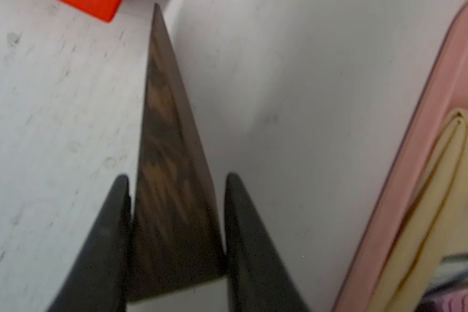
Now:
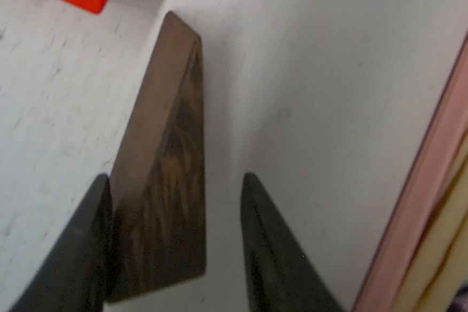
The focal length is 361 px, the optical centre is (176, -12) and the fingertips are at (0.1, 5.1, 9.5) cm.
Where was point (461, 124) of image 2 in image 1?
[433, 131]
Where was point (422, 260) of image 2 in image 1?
[395, 260]
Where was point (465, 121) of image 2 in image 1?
[436, 128]
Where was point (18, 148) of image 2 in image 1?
[29, 143]
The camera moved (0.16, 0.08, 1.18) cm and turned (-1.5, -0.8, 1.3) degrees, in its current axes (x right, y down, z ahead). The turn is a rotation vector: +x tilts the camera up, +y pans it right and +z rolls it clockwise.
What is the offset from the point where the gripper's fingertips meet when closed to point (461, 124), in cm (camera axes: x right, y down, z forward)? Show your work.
In image 1: (433, 131)
Lens distortion: small
With the camera's turn undone = (433, 131) rotated by (1.5, 0.8, -1.3) degrees = (441, 116)
Shift in x = 441 - 461 = -20 px
Pixels from centre = 441 - 176 = 265 px
Depth = (focal length × move right - pixels from centre × move ahead) / shift = (361 × 0.16 - 265 × 1.18) / (-20) = (57.76 - 312.7) / (-20) = -254.94 / (-20) = 12.7 cm
Right of the camera ≈ 10.0 cm
Down from the camera ≈ 4.5 cm
From the fingertips = (right, down, depth) - fingertips = (10.0, 4.5, 12.7) - (0.1, 5.1, 9.5) = (9.9, -0.6, 3.2) cm
Would closing now pinch that exact spot? no
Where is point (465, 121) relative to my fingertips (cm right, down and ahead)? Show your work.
In image 1: (436, 128)
Lens distortion: small
With the camera's turn undone = (436, 128) rotated by (1.5, 0.8, -1.3) degrees = (444, 113)
Shift in x = 444 - 465 = -21 px
Pixels from centre = 444 - 176 = 268 px
Depth = (focal length × move right - pixels from centre × move ahead) / shift = (361 × 0.16 - 268 × 1.18) / (-21) = (57.76 - 316.24) / (-21) = -258.48 / (-21) = 12.3 cm
Right of the camera ≈ 9.9 cm
Down from the camera ≈ 4.2 cm
From the fingertips = (right, down, depth) - fingertips = (9.9, 4.2, 12.3) - (0.1, 5.1, 9.5) = (9.8, -0.9, 2.8) cm
Would closing now pinch that exact spot? no
